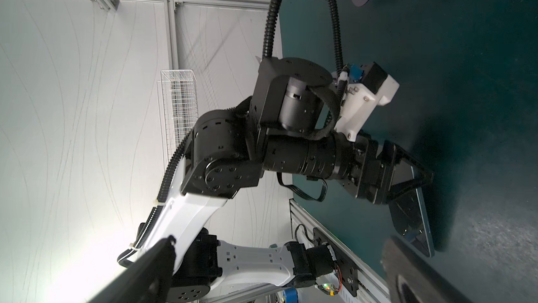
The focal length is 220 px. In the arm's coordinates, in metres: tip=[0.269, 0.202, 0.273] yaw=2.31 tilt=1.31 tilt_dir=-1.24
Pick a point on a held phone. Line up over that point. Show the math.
Held phone: at (414, 210)
Where the gripper would land: right of the image
Gap right in the image ~ -0.128 m
Gap up in the image ~ -0.070 m
Image right, in the arm's axes = (cos(yaw), sin(yaw)) = (cos(2.31), sin(2.31)) = (-0.674, 0.739)
Image up, in the arm's axes = (-sin(yaw), cos(yaw)) = (-0.739, -0.674)
Move = gap right * image right + gap up * image up = -0.128 * (-0.674, 0.739) + (-0.070) * (-0.739, -0.674) = (0.138, -0.047) m
Goal = tip + move = (0.269, 0.202) + (0.138, -0.047) = (0.407, 0.155) m
Length of the move = sqrt(0.138**2 + (-0.047)**2) = 0.146 m
Lined up already (within 0.02 m)? 0.146 >= 0.02, so no
